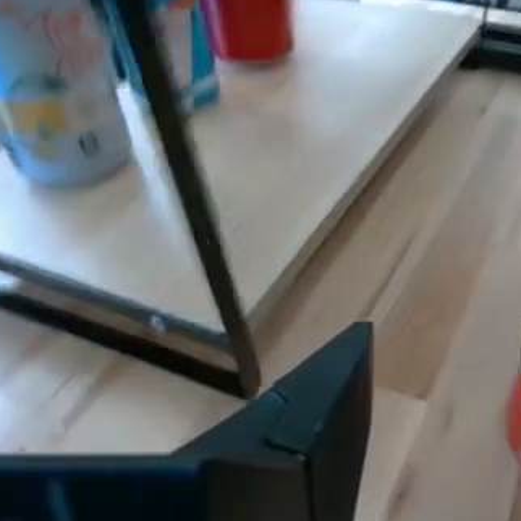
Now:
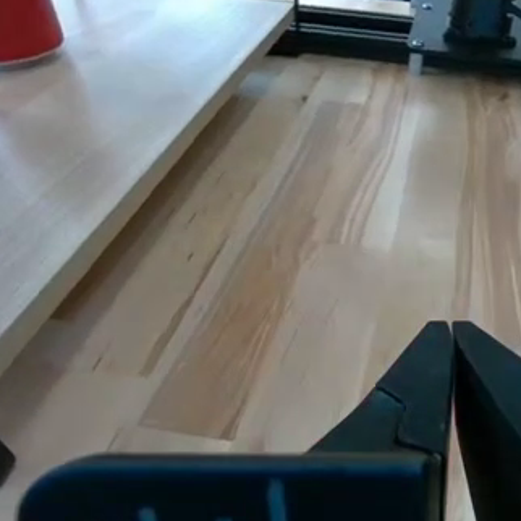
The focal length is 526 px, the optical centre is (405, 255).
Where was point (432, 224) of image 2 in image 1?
out of view
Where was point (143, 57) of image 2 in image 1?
[356, 63]
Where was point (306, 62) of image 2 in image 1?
[485, 76]
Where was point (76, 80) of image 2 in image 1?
[305, 80]
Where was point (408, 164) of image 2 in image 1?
out of view
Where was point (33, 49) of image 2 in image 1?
[274, 52]
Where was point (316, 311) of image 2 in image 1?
[498, 304]
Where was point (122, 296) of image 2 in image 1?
[334, 266]
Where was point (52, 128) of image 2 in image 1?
[290, 119]
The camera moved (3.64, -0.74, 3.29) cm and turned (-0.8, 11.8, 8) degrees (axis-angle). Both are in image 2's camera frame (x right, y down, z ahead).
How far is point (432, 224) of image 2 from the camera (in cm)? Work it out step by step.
Same point in image 1: out of view, so can't triangulate
Depth ≈ 30.3 cm
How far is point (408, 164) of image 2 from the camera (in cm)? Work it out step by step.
Same point in image 1: out of view, so can't triangulate
Depth ≈ 35.0 cm
